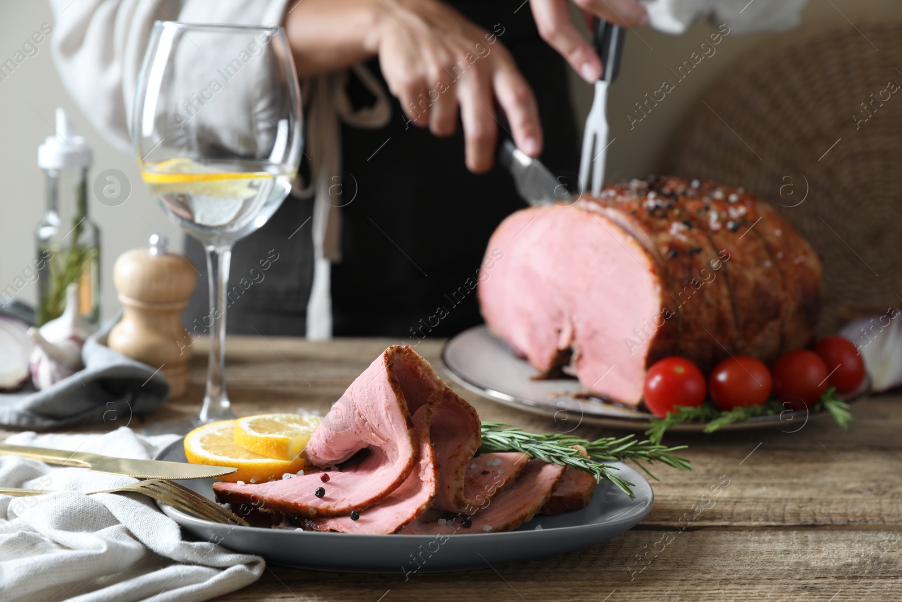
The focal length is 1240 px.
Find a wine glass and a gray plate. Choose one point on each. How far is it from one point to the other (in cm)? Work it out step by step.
Wine glass: pixel (219, 152), depth ≈ 76.8 cm
Gray plate: pixel (427, 549), depth ≈ 58.5 cm
Gap in the image plane ≈ 24.8 cm
Depth gap = 76.8 - 58.5 = 18.3 cm
Total distance = sqrt(gap in the image plane^2 + depth gap^2) = sqrt(24.8^2 + 18.3^2) = 30.8 cm
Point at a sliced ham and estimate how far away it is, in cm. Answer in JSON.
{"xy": [651, 284], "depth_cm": 90.1}
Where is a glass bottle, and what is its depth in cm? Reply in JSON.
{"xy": [66, 227], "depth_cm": 98.6}
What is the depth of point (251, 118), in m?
0.769
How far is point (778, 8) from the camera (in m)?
1.120
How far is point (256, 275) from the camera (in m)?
1.199
